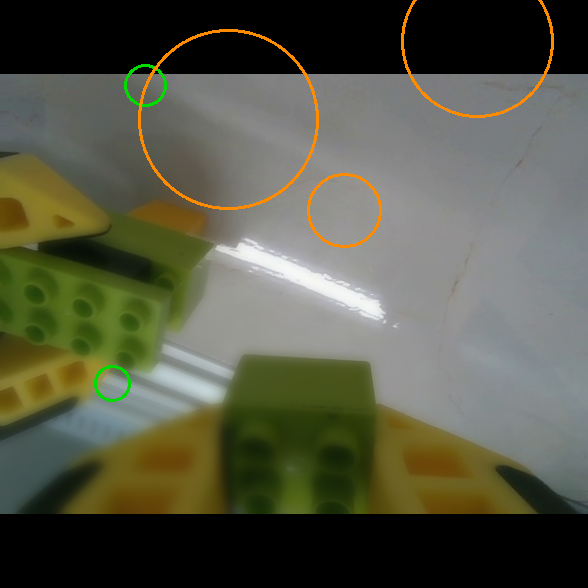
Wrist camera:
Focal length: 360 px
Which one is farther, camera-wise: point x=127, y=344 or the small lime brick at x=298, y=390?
For point x=127, y=344 versus the small lime brick at x=298, y=390, the deeper object is point x=127, y=344.
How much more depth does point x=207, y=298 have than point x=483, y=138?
The difference in camera distance, point x=207, y=298 minus point x=483, y=138, is 54 mm.
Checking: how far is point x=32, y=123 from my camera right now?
Point x=32, y=123 lies at roughly 199 mm from the camera.
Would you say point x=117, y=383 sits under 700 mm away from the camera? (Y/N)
Y.
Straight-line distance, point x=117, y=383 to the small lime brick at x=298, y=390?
The actual distance between point x=117, y=383 and the small lime brick at x=298, y=390 is close to 250 mm.
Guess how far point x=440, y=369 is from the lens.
The distance from the camera to point x=440, y=369 is 248 mm.
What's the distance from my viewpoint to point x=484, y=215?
The camera's distance to point x=484, y=215 comes out to 201 mm.
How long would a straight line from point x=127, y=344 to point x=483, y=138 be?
The distance from point x=127, y=344 to point x=483, y=138 is 193 mm.
